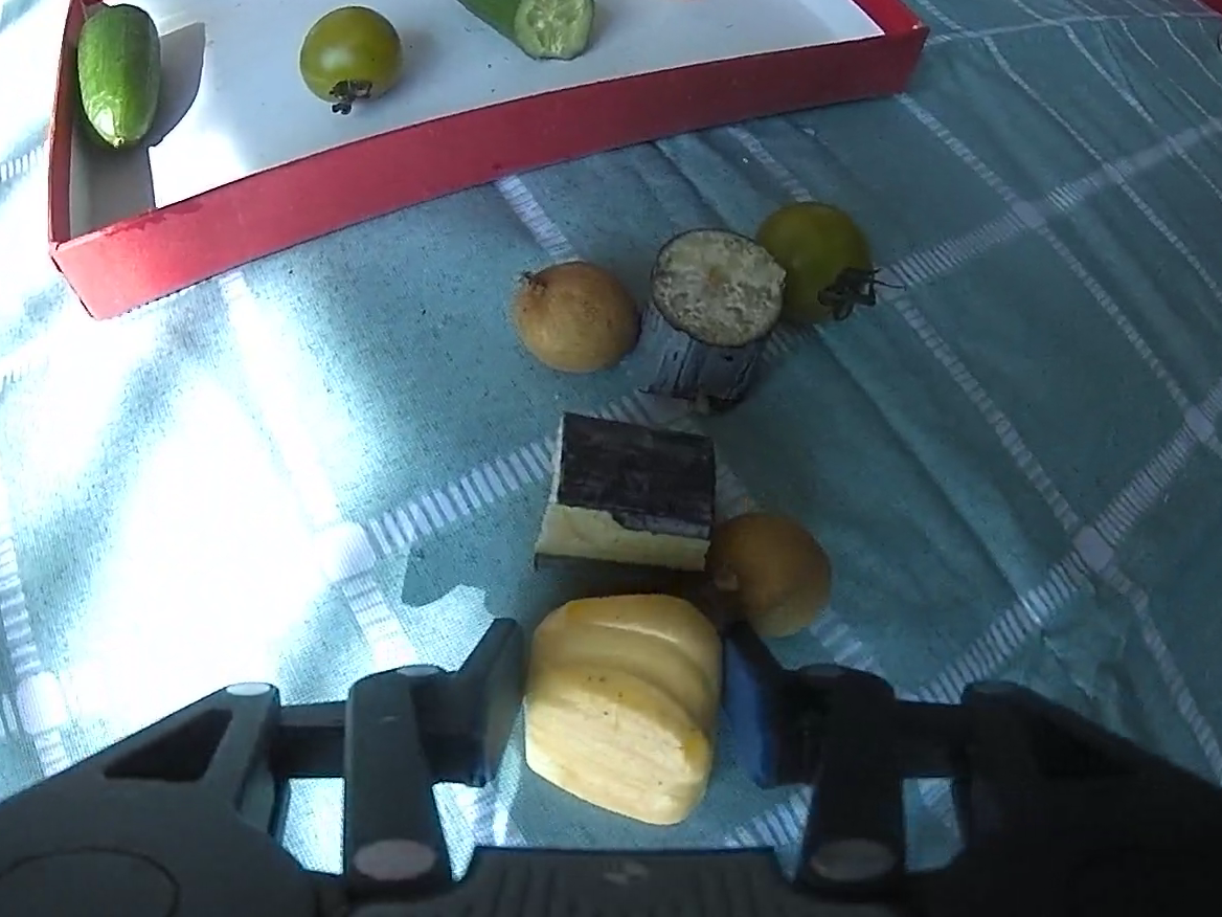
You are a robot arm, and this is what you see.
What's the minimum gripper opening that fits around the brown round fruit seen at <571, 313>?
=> 3.0 cm.
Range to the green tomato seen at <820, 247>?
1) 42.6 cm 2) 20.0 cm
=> 2
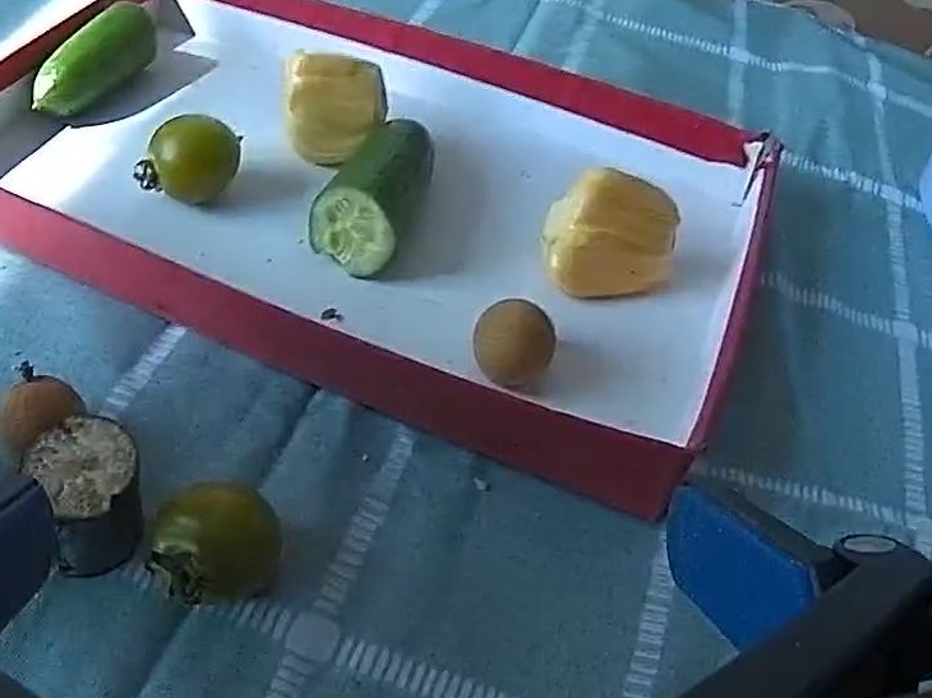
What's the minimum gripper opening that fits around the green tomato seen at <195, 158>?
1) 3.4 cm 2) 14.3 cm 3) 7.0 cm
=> 1
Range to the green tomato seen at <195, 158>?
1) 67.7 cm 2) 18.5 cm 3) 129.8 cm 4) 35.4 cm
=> 4
